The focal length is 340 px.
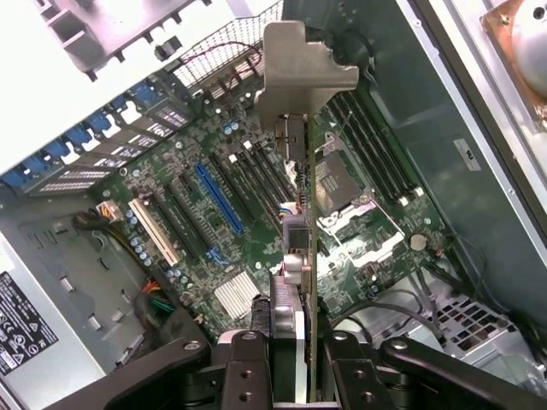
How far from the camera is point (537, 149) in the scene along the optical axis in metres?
0.41

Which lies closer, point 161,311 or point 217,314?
point 161,311

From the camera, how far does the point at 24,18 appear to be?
379 millimetres

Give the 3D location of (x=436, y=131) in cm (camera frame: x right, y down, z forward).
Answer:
(14.2, -6.7, 29.1)

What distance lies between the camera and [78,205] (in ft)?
1.14

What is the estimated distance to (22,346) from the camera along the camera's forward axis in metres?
0.25

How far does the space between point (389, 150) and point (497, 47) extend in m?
0.18

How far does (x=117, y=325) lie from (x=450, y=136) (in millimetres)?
326

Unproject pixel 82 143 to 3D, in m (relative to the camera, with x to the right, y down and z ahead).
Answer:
(-0.150, -0.052, 0.264)

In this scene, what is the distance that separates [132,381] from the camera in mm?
83

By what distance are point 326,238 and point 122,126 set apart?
0.24 metres

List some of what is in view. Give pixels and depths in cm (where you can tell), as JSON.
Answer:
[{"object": "motherboard", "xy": [214, 256], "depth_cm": 38.6}, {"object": "gpu", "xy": [299, 85]}]

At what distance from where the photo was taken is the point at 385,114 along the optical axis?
376mm

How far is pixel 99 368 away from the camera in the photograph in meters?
0.25

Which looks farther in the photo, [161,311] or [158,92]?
[161,311]

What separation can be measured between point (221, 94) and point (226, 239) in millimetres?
161

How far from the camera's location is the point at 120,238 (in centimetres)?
38.0
